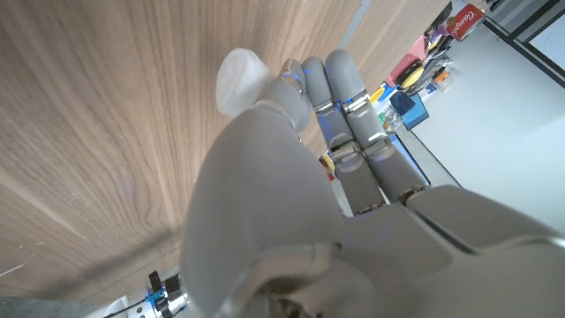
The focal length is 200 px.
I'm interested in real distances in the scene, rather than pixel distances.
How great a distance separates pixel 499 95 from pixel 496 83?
0.291 feet

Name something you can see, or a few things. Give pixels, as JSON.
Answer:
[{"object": "white bandage roll", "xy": [240, 79]}]

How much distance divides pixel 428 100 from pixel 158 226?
2275 millimetres

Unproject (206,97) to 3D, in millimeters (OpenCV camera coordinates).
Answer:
(-82, -70, 209)

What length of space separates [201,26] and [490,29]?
6.439 feet

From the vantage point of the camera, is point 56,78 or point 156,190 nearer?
point 56,78

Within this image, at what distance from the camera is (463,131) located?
171.6cm

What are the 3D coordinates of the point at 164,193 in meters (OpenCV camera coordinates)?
(-0.185, 0.035, 0.305)

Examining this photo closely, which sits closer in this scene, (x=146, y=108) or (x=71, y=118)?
(x=71, y=118)

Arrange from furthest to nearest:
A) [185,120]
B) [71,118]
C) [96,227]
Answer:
1. [96,227]
2. [185,120]
3. [71,118]

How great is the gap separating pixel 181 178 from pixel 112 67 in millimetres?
186

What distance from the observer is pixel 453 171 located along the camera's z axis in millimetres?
1896

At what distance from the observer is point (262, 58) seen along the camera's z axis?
0.21 meters

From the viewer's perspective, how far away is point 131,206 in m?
0.28

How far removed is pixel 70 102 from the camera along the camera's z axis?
140 mm

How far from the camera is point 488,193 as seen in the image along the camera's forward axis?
174.5 centimetres

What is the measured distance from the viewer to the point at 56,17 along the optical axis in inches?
4.21

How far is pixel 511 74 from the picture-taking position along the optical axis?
1.39m
